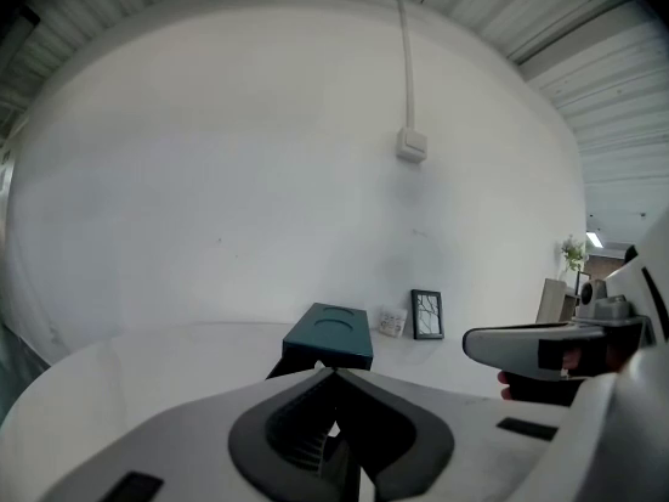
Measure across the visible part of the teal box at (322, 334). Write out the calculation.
Real size ≈ 14.5 cm
Endpoints: (291, 329), (370, 342)
Size in pixels = √((370 − 291)² + (342 − 329)²) = 80 px
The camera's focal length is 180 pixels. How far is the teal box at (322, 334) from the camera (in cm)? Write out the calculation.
Distance = focal length × real size / size in pixels = 180 × 14.5 / 80 = 32.6 cm
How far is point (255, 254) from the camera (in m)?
0.457
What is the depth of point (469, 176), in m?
0.518
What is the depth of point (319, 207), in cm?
46.3
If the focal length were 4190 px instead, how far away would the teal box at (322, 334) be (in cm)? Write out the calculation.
Distance = focal length × real size / size in pixels = 4190 × 14.5 / 80 = 759.4 cm
